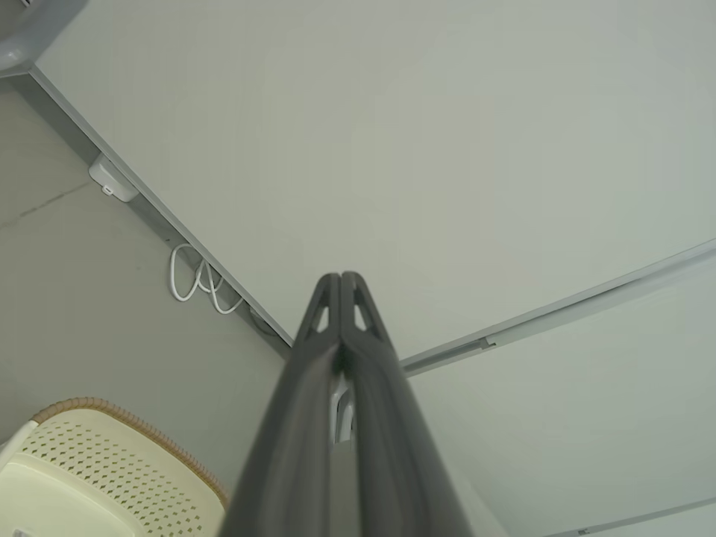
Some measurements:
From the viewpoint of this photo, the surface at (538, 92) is 23.1 inches away.
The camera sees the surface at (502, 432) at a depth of 43.4 inches.
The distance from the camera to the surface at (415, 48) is 21.8 inches.
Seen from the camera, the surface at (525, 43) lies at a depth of 21.5 inches.
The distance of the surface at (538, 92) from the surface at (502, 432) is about 37.3 inches.
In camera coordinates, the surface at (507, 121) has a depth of 24.1 inches.
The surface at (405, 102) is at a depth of 23.5 inches.
